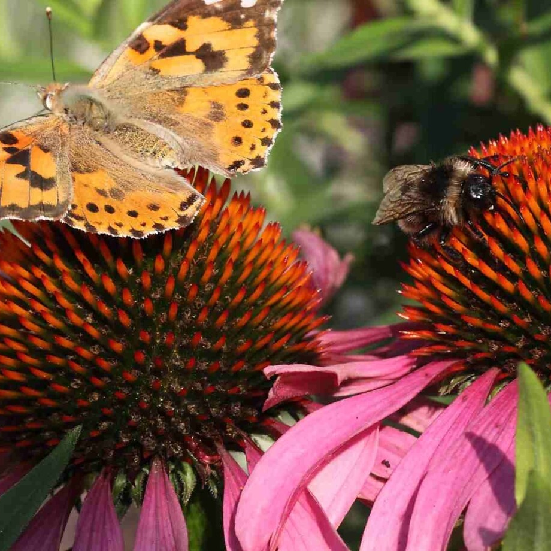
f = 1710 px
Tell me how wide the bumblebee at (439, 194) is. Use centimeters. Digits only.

0.7

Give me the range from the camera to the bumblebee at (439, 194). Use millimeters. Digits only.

180

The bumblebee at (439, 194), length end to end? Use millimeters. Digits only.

15

